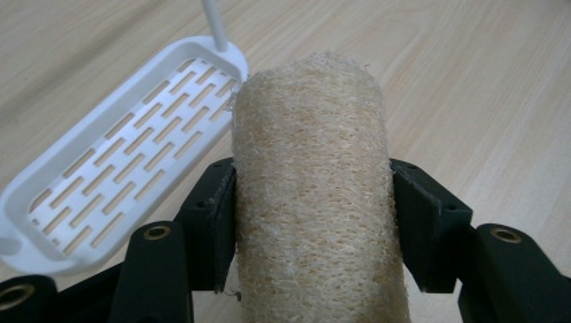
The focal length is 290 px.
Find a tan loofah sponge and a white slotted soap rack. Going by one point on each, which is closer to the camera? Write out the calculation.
Tan loofah sponge: pixel (313, 195), depth ~ 6.2 cm
White slotted soap rack: pixel (127, 162), depth ~ 17.5 cm
Depths: 6.2 < 17.5
Closer: tan loofah sponge
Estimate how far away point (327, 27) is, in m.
0.216
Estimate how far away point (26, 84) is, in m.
0.200
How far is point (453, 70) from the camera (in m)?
0.200
